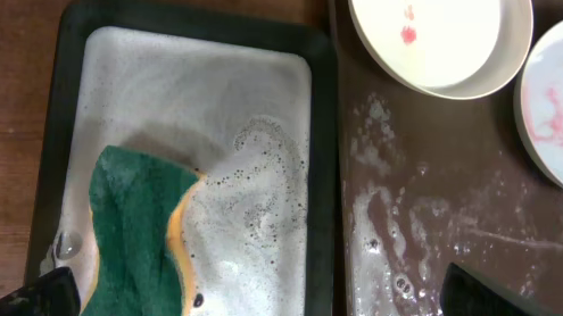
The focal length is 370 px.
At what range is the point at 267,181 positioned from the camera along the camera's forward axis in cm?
28.7

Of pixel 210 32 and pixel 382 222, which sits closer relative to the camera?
pixel 210 32

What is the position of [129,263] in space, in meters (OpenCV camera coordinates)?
(-0.093, 0.064, 0.220)

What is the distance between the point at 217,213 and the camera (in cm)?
27.3

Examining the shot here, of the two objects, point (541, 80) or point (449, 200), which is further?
point (541, 80)

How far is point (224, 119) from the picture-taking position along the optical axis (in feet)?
0.933

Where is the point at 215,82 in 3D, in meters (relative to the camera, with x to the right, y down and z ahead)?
(-0.052, -0.059, 0.287)

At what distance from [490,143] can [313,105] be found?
178 millimetres

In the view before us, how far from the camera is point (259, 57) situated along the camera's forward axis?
298mm

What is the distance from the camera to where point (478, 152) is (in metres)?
0.346

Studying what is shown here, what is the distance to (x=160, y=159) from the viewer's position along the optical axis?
236 millimetres

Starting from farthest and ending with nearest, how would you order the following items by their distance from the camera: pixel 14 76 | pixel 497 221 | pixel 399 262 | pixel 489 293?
pixel 497 221 > pixel 399 262 > pixel 14 76 > pixel 489 293

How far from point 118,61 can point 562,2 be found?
1.482 feet

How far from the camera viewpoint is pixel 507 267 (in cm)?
33.7

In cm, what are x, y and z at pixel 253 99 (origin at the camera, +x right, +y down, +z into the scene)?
(-2.3, -4.7, 29.3)

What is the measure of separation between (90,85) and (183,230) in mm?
125

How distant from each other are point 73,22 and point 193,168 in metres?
0.130

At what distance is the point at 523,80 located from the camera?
0.354 metres

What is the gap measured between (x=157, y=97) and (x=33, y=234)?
0.124m

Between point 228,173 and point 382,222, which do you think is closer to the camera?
point 228,173

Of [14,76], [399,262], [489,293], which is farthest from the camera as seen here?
[399,262]

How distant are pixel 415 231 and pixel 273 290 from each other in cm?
13.1

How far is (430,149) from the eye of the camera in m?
0.333
